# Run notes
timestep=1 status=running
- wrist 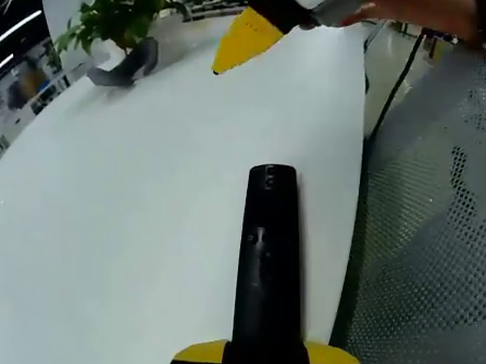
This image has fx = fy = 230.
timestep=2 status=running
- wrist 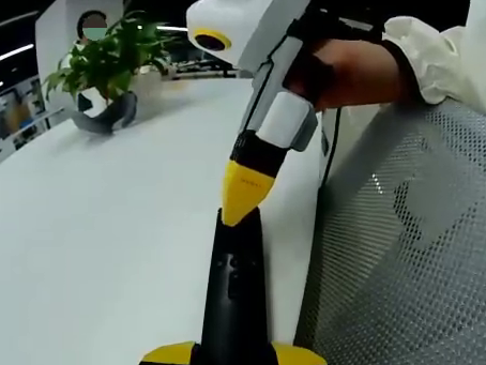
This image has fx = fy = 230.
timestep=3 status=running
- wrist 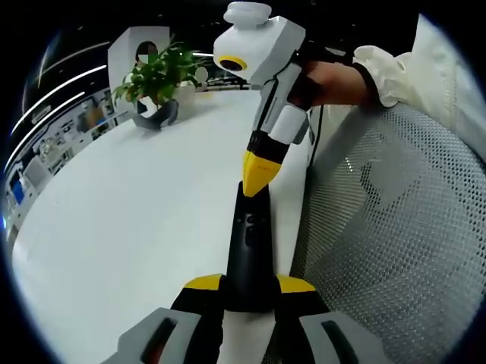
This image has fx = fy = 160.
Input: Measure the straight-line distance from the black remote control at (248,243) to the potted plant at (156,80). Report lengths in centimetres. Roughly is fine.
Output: around 61 centimetres
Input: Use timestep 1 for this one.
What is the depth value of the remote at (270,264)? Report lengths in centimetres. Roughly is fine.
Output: around 12 centimetres
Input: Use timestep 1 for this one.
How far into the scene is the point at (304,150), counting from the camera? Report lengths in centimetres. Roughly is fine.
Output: around 22 centimetres
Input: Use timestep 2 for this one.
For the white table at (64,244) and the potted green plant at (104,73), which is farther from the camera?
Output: the potted green plant
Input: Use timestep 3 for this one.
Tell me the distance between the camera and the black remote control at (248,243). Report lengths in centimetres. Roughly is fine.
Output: around 13 centimetres
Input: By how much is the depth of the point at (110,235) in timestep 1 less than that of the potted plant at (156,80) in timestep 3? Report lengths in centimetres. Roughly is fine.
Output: 20 centimetres
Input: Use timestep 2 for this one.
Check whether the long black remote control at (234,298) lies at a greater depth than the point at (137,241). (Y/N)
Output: N
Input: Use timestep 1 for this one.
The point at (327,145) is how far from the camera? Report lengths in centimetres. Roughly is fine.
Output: around 22 centimetres
